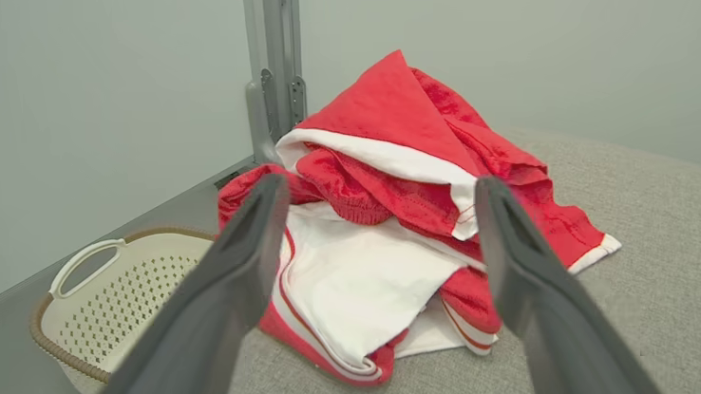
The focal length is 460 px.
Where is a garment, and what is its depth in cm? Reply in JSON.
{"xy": [381, 287], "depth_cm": 26.2}
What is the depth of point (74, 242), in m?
0.753
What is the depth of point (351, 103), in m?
0.325
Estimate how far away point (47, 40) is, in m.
0.630
